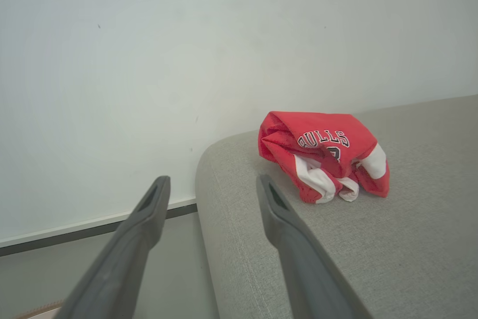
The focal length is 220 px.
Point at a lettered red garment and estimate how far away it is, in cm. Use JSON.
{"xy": [321, 145], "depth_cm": 26.8}
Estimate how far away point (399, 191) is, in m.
0.301
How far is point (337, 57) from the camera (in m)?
0.645
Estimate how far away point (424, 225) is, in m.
0.253
